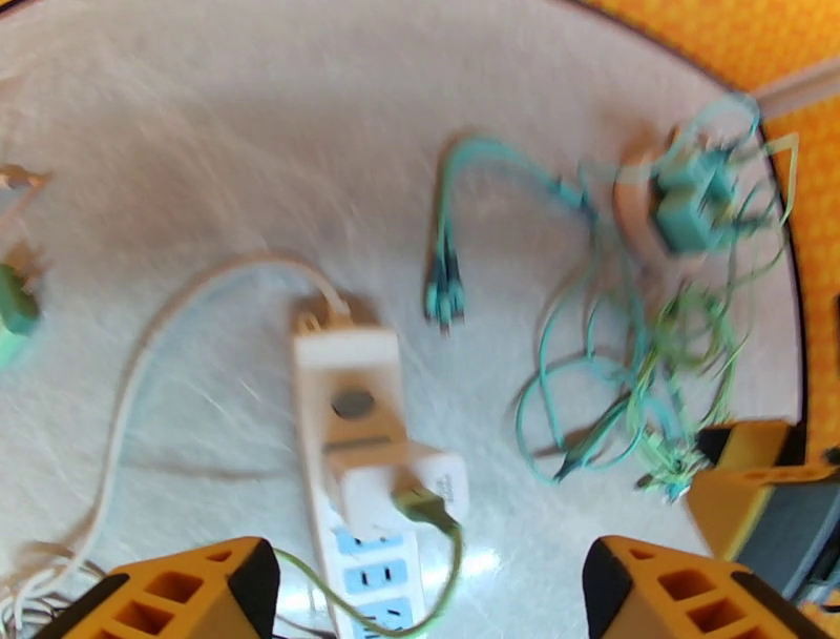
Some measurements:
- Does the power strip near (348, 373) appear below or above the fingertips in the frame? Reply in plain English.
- In the frame, the power strip near (348, 373) is above the fingertips.
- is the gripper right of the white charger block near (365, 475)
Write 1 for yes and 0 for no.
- 1
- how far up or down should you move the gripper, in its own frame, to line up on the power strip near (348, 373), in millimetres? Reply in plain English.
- The up/down offset of the power strip near (348, 373) from the tool axis, in the gripper's frame, is 26 mm down.
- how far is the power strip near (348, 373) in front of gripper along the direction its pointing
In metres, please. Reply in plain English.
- Along where the gripper points, the separation between its tips and the power strip near (348, 373) is 0.12 m.
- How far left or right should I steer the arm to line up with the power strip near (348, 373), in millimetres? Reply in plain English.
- With respect to the gripper tips, the lateral displacement of the power strip near (348, 373) is 37 mm left.
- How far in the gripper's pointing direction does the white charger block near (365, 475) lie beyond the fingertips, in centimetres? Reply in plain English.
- Along the gripper's pointing direction, the white charger block near (365, 475) lies ahead of the fingertips by 6 cm.
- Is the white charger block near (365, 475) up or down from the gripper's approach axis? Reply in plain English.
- To aim directly at the white charger block near (365, 475), the end effector must shift, in its own frame, down.
